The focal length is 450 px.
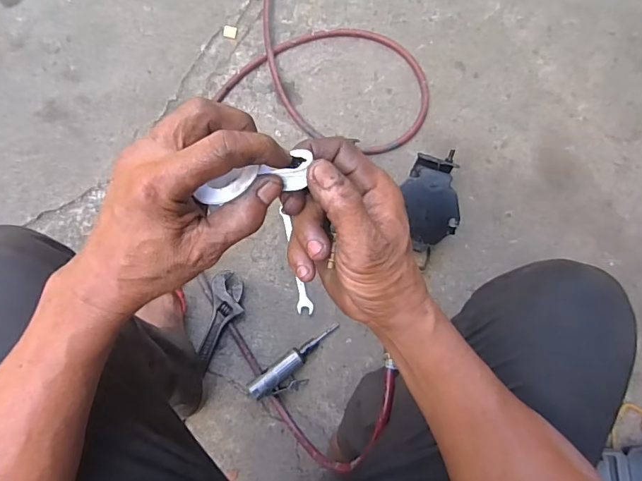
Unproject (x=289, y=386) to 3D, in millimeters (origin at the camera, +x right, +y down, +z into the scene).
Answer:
(-53, 243, 748)

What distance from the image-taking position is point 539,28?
2.893ft

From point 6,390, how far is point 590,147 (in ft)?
3.083

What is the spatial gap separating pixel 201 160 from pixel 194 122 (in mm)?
33

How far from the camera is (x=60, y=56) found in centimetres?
84.2

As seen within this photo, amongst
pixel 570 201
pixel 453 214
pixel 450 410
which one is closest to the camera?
pixel 450 410

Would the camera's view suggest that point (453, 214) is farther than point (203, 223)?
Yes

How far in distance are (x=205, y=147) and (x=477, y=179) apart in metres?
0.687

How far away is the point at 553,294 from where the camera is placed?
1.227ft

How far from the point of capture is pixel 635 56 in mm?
889

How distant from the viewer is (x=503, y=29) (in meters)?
0.876

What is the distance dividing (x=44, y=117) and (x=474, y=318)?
31.89 inches

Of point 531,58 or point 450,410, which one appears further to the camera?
point 531,58

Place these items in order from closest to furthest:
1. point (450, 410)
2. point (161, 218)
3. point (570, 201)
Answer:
1. point (161, 218)
2. point (450, 410)
3. point (570, 201)

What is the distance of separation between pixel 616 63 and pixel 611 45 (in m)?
0.041

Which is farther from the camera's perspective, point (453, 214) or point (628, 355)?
point (453, 214)

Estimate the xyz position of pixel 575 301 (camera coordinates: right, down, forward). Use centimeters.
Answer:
(20.9, 5.0, 37.2)

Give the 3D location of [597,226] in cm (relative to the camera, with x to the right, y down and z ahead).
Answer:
(49.7, -2.5, 81.1)

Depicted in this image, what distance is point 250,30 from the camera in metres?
0.881

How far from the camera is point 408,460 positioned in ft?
1.352

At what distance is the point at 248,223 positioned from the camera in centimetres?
26.2

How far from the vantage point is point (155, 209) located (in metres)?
0.242

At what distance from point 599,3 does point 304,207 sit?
941 millimetres
